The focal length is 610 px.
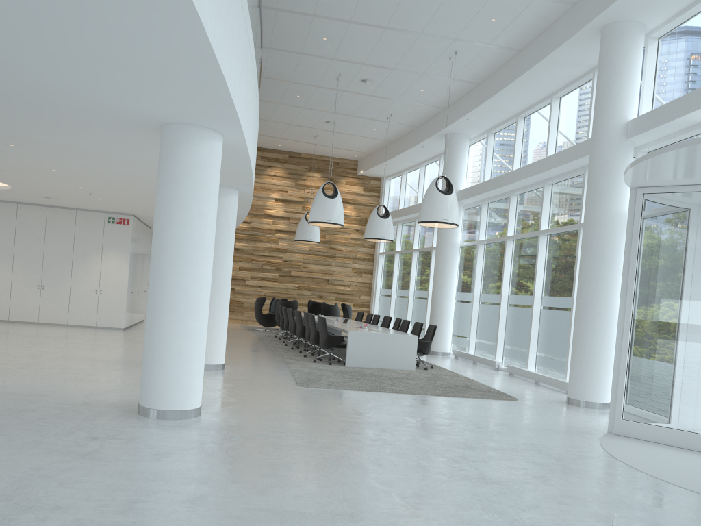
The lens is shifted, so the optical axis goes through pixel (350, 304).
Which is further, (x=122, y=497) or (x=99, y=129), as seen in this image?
(x=99, y=129)

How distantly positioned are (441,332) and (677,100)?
9.32 metres

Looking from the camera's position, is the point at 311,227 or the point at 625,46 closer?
the point at 625,46

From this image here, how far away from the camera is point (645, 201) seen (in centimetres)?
757

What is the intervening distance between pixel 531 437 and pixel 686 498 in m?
2.03

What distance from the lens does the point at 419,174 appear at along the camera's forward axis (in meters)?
20.7

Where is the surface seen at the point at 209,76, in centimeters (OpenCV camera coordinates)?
(-111, -181, 481)

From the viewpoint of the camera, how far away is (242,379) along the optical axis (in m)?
9.58

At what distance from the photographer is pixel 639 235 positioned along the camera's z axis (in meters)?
7.60

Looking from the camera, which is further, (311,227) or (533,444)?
(311,227)

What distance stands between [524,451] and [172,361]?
380 cm

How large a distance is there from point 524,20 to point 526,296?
574 centimetres

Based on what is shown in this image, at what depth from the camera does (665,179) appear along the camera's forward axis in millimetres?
7082

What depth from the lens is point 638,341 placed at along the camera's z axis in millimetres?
7564

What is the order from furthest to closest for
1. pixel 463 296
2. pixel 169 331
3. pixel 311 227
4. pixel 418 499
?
pixel 311 227 → pixel 463 296 → pixel 169 331 → pixel 418 499

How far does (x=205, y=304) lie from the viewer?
21.6ft

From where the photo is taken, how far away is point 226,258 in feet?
33.6

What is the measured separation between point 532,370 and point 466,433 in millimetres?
6707

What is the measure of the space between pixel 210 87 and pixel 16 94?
215 centimetres

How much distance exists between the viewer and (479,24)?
37.1 feet

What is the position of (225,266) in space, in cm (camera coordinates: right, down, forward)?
(-210, -66, 1023)

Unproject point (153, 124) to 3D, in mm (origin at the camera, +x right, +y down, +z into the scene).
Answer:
(-2106, -1926, 6495)

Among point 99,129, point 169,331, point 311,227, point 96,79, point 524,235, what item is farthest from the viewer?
point 311,227
